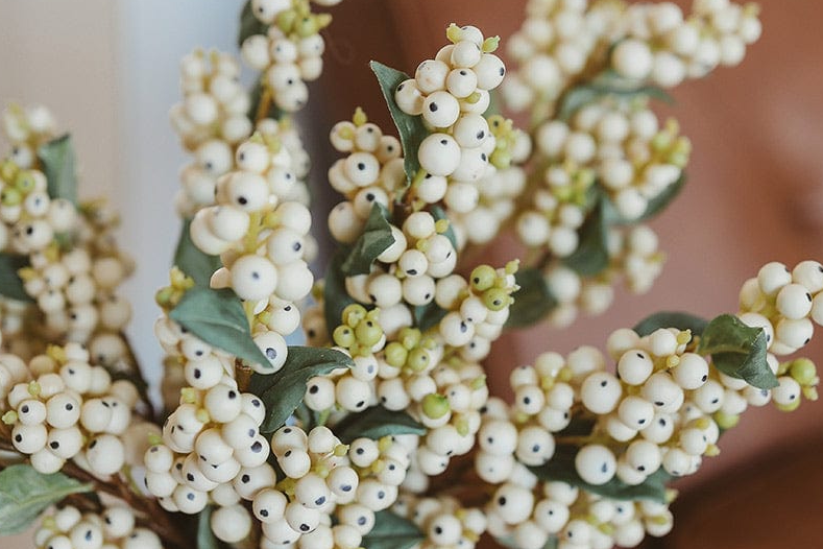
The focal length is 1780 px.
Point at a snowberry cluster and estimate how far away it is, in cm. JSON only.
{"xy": [622, 41], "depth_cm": 72.1}
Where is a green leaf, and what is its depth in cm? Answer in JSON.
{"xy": [7, 507], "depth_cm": 59.0}
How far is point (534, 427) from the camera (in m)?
0.629
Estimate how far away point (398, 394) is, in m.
0.613
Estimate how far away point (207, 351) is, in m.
0.552
